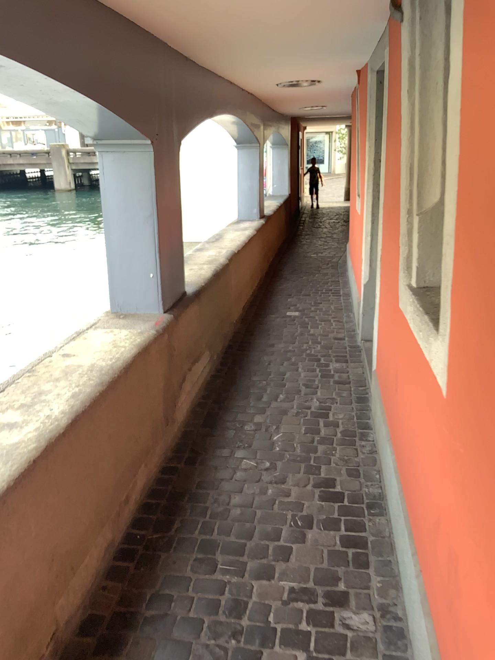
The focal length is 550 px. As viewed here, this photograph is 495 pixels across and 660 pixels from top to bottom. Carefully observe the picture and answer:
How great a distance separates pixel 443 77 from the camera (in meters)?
1.62

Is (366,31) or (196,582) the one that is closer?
(196,582)

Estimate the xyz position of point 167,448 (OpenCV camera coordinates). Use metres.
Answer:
(-0.40, 0.64, 2.82)

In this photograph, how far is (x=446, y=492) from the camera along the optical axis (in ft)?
4.19

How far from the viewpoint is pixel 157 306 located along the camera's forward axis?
2955 mm

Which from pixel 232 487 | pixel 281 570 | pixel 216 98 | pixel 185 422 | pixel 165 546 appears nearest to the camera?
pixel 281 570

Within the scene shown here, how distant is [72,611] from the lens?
6.00 ft

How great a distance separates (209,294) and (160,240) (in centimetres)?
90

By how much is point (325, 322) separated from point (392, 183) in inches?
83.2

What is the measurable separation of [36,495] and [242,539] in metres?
0.91

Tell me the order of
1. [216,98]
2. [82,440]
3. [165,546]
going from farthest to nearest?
[216,98] → [165,546] → [82,440]

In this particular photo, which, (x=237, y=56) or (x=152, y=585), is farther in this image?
(x=237, y=56)

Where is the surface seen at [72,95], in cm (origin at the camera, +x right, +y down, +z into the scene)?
(-60, -79, 190)

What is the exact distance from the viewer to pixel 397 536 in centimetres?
206

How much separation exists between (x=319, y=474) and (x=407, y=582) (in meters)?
0.83

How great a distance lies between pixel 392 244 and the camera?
2697 mm

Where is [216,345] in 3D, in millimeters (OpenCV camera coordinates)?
(-214, 163, 3955)

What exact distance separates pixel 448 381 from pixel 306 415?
199cm

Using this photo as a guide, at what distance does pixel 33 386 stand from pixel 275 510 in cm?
111

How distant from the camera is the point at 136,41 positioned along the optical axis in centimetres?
238

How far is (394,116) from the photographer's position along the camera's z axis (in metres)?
2.54

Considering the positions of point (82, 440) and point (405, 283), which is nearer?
point (82, 440)

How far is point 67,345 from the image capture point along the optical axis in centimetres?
244
